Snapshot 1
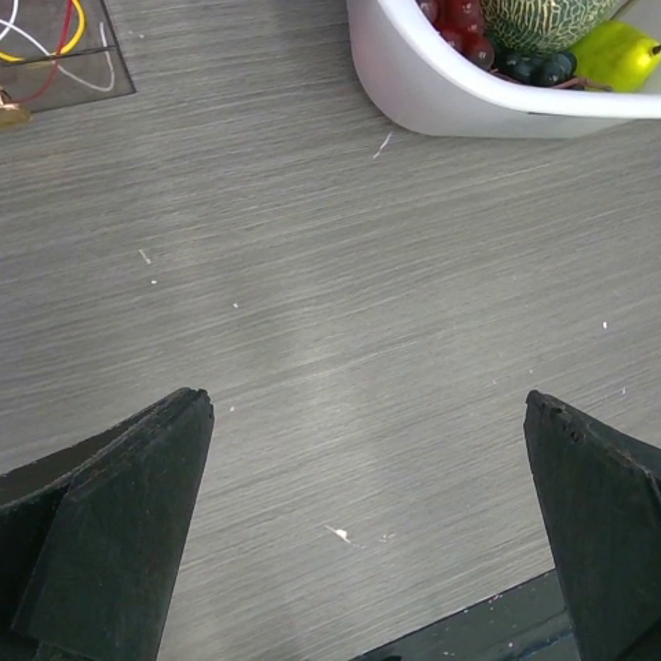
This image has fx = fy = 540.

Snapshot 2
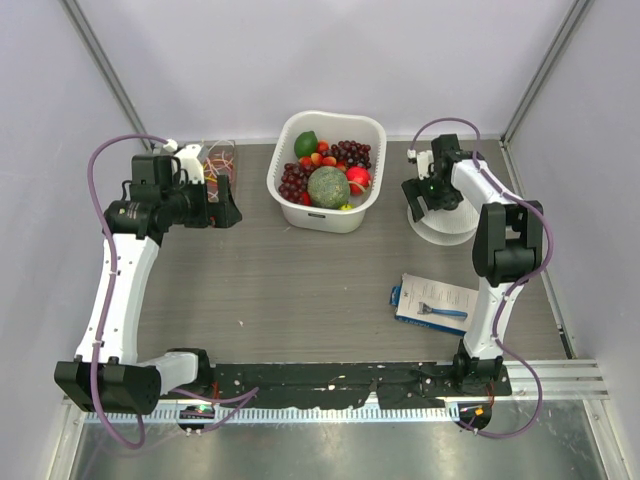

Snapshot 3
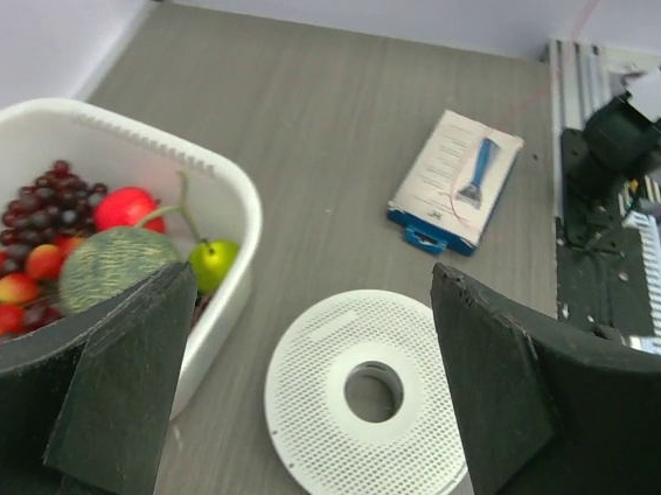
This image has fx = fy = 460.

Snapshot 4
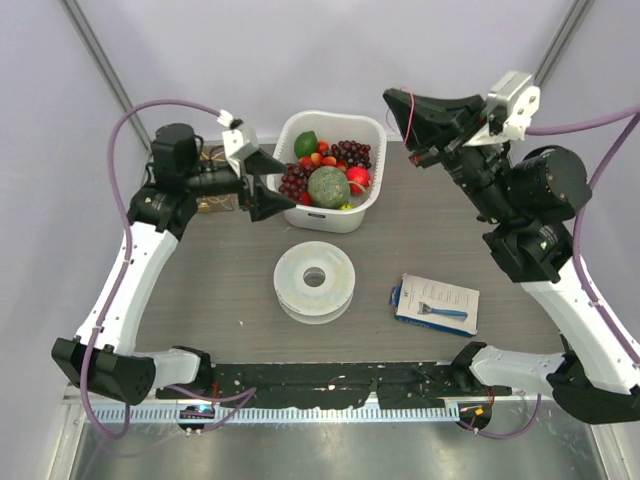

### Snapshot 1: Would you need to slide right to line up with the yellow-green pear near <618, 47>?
Yes.

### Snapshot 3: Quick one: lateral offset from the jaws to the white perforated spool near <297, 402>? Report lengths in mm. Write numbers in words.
Left nineteen millimetres.

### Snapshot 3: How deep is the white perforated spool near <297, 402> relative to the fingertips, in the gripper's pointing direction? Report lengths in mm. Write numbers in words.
Fifty-four millimetres.

